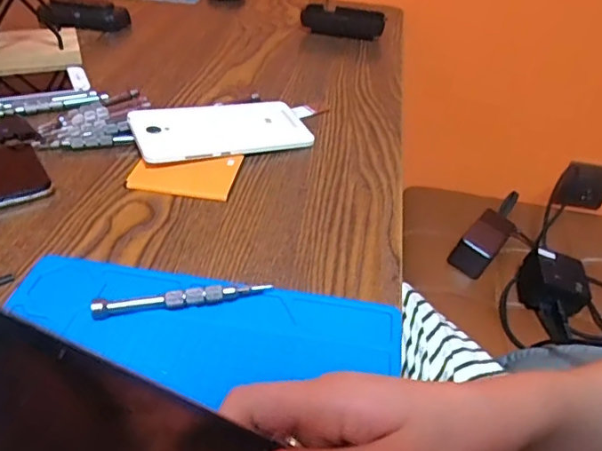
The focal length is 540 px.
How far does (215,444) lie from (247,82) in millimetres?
464

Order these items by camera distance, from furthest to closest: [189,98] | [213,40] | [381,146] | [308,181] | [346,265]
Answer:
[213,40] > [189,98] > [381,146] > [308,181] > [346,265]

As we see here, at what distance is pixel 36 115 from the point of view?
49.0cm

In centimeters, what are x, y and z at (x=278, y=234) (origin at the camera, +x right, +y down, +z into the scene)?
(-1.6, 0.7, 38.3)

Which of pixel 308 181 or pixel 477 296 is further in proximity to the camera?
pixel 477 296

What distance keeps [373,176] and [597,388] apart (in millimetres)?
233

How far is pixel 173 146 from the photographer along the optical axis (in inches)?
17.43

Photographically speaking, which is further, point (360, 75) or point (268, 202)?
point (360, 75)

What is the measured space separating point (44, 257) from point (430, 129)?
86.6cm

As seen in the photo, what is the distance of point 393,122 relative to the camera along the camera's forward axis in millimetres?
532

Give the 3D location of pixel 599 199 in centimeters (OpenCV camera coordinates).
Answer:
(55.5, -4.9, 99.9)

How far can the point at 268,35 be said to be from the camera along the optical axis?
70.6cm

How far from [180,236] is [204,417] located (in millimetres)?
203

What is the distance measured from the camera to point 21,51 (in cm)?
58.6

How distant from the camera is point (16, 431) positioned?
0.15 m

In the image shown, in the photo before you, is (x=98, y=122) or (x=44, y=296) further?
(x=98, y=122)

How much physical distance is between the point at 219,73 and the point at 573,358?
18.97 inches

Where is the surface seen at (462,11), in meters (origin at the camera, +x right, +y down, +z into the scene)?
(0.225, -0.298, 0.750)

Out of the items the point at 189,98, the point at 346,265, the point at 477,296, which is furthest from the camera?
the point at 477,296

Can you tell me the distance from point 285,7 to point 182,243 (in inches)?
21.58

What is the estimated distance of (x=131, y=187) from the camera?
416 mm

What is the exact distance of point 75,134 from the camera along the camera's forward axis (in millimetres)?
463

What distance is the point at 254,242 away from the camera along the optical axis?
14.78 inches
